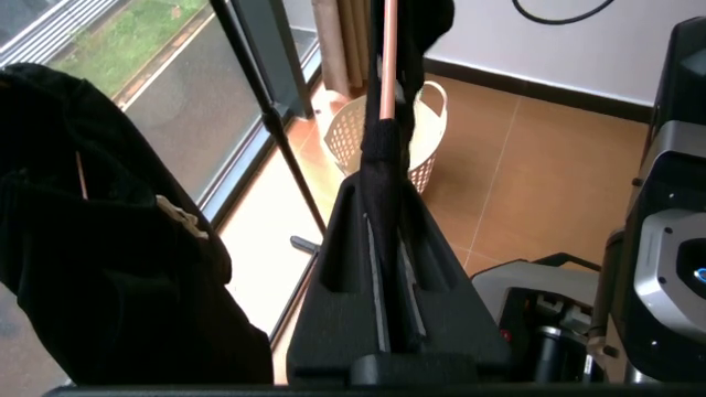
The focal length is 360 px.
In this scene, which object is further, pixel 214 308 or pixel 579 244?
pixel 579 244

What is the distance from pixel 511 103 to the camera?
5.232 feet

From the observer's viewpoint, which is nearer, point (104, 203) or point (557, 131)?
point (104, 203)

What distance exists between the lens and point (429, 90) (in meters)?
1.228

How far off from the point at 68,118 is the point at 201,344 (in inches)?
11.76

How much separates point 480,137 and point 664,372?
1299 millimetres

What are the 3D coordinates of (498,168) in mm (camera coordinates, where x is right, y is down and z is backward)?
(599, -123, -1445)

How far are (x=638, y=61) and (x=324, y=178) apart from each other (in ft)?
4.109

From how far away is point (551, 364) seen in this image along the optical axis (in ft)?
2.972

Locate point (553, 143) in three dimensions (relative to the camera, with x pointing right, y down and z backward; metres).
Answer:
(0.837, -0.225, -1.463)

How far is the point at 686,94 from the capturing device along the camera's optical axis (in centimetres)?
46.0

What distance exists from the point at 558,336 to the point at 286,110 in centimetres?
138.6

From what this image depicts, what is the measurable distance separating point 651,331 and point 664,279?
0.056 metres

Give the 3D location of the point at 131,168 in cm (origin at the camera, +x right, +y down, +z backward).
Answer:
(-28.6, -4.0, -46.7)

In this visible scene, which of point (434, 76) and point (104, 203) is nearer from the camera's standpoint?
point (104, 203)

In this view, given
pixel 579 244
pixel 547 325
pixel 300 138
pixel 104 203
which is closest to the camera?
pixel 104 203

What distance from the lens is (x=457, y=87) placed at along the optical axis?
1682 mm

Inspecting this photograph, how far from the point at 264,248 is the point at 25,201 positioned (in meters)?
1.167

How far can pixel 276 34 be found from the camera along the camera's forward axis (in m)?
1.308

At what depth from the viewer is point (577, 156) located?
4.650 ft

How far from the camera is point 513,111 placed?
156.9 centimetres

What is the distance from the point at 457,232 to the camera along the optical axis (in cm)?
133.8

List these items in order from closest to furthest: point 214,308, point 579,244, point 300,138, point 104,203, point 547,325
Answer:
point 104,203, point 214,308, point 547,325, point 579,244, point 300,138
